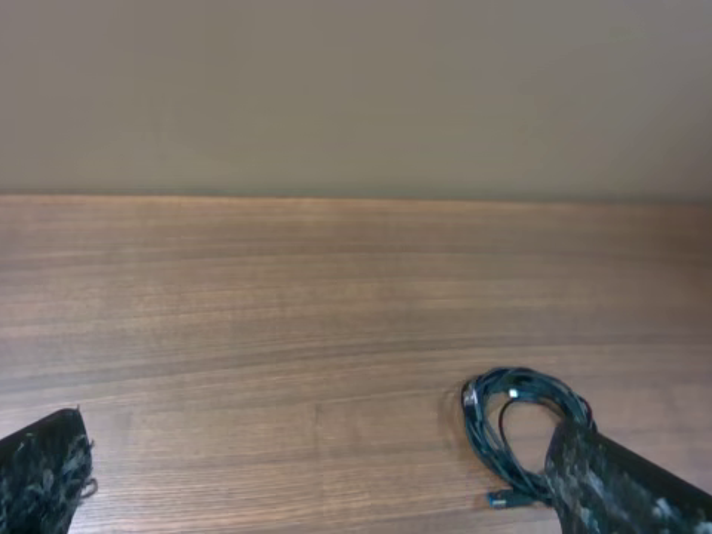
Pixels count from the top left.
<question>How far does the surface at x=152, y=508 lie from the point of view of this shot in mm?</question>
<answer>366</answer>
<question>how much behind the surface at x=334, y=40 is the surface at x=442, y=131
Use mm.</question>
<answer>110</answer>
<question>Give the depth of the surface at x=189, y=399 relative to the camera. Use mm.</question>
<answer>427</answer>
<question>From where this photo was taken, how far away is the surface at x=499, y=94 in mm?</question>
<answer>566</answer>
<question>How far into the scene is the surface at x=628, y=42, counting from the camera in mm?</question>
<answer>542</answer>
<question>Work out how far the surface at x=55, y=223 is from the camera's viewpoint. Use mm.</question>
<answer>526</answer>
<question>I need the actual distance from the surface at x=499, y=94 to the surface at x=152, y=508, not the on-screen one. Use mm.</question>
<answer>545</answer>
